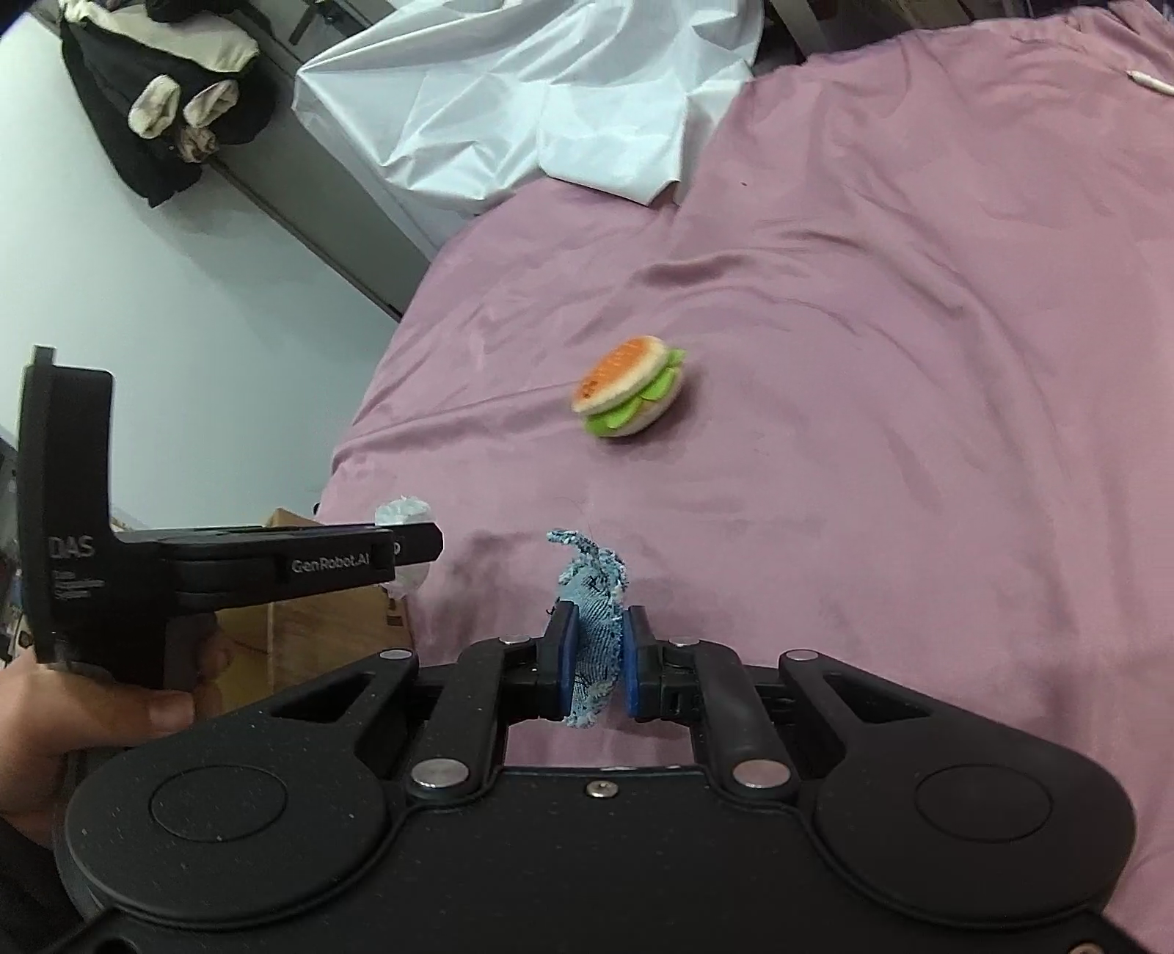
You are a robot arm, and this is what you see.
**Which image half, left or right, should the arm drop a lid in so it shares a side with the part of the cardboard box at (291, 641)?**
left

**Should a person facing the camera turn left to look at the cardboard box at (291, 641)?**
no

